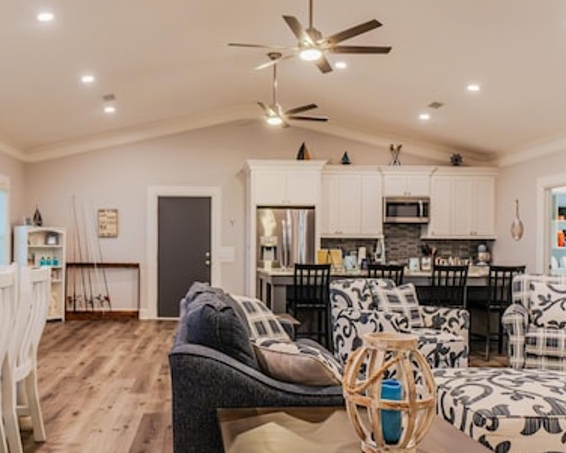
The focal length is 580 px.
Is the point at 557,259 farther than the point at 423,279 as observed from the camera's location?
Yes

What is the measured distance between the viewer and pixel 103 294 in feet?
28.6

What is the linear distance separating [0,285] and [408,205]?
688 cm

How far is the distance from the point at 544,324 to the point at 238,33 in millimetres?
3779

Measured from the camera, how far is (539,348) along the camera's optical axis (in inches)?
172

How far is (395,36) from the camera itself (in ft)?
17.7

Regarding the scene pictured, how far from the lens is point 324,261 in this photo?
7.16 metres

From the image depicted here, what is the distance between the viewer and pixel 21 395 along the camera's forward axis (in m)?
3.80

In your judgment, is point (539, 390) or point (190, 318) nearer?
point (190, 318)

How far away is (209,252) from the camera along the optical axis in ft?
29.0

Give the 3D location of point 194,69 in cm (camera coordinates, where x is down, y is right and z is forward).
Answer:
(-178, -101, 666)

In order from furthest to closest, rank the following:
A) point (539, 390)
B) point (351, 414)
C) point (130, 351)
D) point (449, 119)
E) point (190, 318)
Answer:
point (449, 119), point (130, 351), point (539, 390), point (190, 318), point (351, 414)

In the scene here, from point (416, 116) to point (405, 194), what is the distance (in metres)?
1.23

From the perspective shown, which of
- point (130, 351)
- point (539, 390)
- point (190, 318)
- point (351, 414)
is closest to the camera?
point (351, 414)

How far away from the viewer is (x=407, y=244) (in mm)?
8798

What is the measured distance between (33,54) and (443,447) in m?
5.07

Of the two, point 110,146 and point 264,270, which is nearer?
point 264,270

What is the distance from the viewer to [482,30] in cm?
502

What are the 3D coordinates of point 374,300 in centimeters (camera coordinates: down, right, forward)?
(60, 73, 470)

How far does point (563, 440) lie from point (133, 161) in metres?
7.47

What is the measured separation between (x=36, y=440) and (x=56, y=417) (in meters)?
0.48

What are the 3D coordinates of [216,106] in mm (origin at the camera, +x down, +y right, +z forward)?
(-1739, -981, 8477)

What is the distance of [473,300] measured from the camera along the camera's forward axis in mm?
6426
